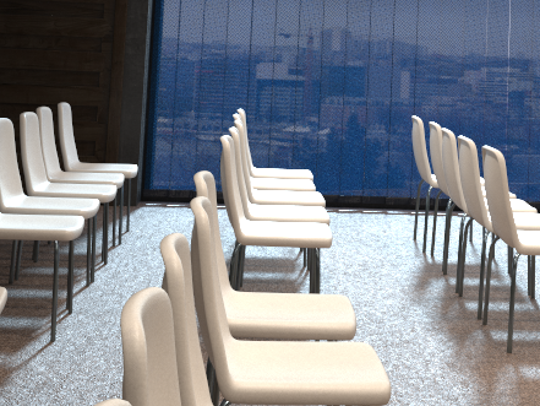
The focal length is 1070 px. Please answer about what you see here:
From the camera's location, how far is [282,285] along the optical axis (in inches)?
250

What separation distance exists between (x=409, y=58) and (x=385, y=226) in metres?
1.58

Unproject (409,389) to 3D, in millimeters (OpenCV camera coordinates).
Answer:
(560, 723, 4510)

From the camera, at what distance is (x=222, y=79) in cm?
926

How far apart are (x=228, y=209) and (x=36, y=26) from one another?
4.44 meters

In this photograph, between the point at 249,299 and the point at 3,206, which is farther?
the point at 3,206

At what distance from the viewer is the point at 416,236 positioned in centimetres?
814

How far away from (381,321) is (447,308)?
0.50 meters

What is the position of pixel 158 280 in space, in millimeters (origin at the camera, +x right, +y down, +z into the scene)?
(-621, 415, 6382)

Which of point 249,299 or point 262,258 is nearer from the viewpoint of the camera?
point 249,299

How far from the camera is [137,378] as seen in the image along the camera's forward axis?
66.4 inches

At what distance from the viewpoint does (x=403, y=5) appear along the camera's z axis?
9153mm

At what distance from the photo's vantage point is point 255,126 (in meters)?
9.28

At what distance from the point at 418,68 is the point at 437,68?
0.60 feet

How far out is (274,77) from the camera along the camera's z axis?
9214 millimetres

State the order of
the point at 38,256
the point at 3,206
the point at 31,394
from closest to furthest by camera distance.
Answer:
the point at 31,394 → the point at 3,206 → the point at 38,256

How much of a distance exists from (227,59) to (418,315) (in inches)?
160

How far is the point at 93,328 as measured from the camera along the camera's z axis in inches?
209

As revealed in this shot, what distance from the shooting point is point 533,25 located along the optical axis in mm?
9169

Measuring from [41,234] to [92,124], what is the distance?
4.12 metres

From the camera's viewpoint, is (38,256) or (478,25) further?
(478,25)

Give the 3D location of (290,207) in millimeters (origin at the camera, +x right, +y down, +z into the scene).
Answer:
(115, 23, 6007)

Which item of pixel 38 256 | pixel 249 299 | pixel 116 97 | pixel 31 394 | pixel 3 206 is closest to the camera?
pixel 249 299
